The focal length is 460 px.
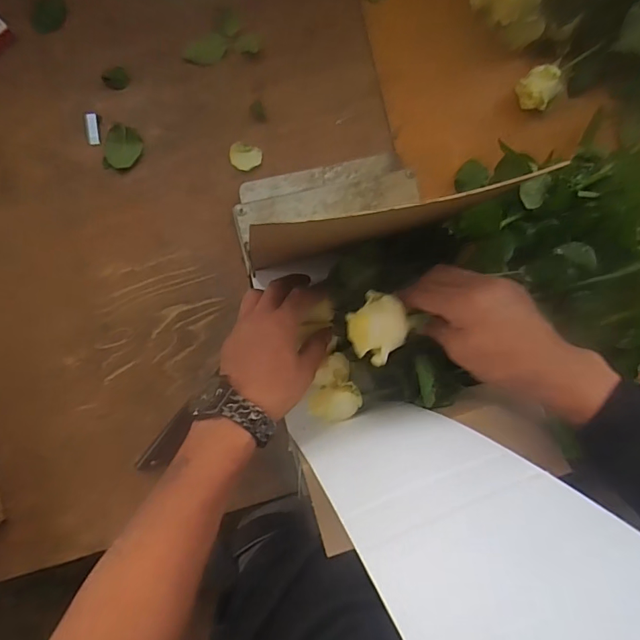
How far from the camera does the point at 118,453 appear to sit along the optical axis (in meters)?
0.518

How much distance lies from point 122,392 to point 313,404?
0.226 meters

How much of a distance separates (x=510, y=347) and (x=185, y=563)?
0.281 metres

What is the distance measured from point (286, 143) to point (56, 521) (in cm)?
50.3

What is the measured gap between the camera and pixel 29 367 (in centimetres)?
50.5

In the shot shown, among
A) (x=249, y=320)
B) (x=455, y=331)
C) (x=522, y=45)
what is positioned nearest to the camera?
(x=455, y=331)

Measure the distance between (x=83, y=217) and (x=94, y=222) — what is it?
12 millimetres

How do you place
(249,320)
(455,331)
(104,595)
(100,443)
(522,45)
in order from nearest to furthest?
(104,595)
(455,331)
(249,320)
(100,443)
(522,45)

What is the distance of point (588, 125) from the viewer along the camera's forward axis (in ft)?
1.906

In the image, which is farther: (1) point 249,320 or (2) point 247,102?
(2) point 247,102

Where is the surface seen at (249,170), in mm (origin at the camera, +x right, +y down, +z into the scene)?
(-83, -175, 539)

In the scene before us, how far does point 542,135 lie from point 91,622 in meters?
0.678

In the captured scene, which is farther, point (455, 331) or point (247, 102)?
point (247, 102)

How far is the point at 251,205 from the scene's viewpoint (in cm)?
52.2

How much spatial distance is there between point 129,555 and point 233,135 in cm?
44.0

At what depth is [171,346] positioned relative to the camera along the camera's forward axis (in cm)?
53.2

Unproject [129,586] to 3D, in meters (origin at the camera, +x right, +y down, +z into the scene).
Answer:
(-0.122, 0.171, 0.294)

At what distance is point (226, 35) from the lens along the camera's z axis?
53.8 cm

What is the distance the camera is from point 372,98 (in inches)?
21.88

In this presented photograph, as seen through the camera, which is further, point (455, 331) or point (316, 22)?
point (316, 22)

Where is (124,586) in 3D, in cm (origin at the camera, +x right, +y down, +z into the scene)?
(-12.5, 17.1, 29.4)

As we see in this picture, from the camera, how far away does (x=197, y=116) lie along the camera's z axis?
0.535 metres

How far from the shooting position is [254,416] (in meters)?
0.362
